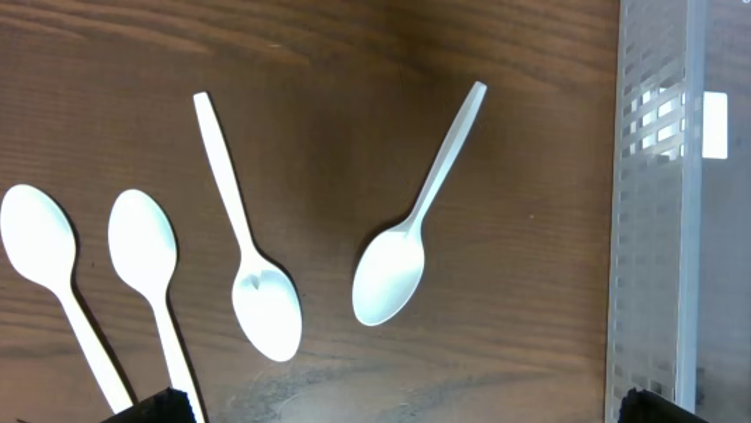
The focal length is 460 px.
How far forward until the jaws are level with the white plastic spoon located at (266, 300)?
16.4 cm.
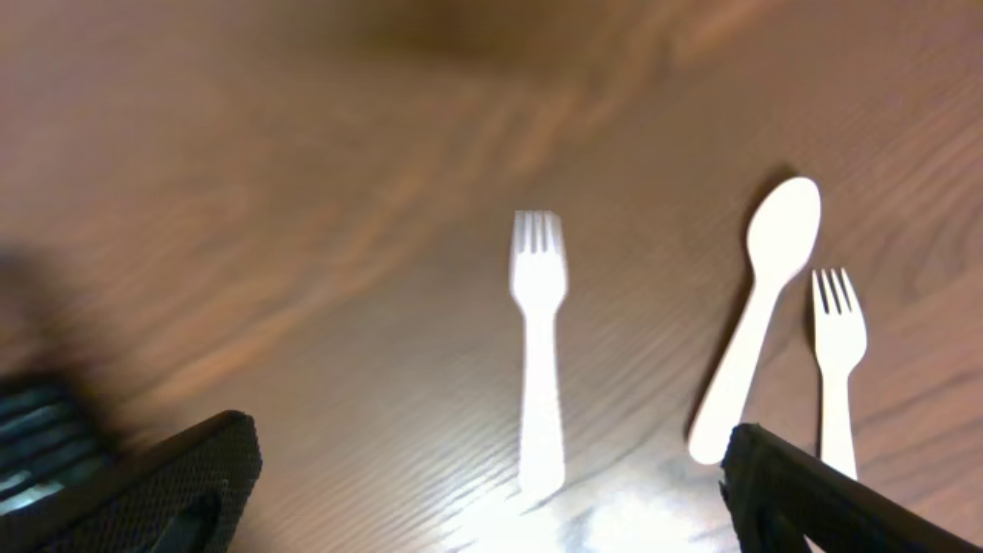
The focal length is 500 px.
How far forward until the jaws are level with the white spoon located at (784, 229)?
17.6 cm.
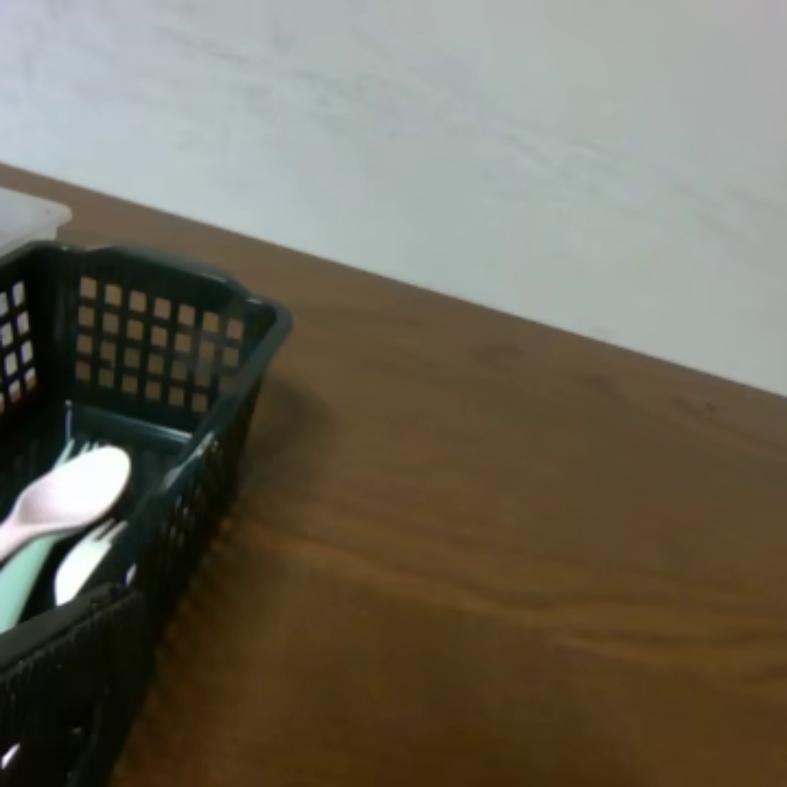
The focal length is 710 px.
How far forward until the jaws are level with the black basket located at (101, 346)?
25.0 cm.
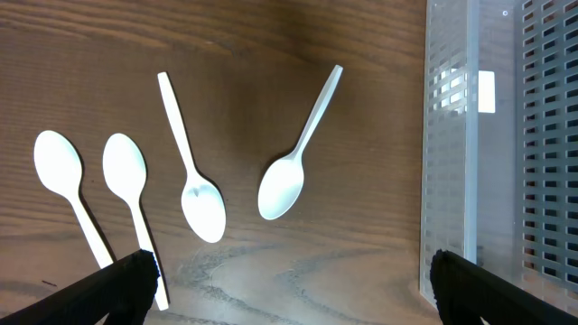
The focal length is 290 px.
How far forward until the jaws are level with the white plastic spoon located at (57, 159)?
17.2 cm.
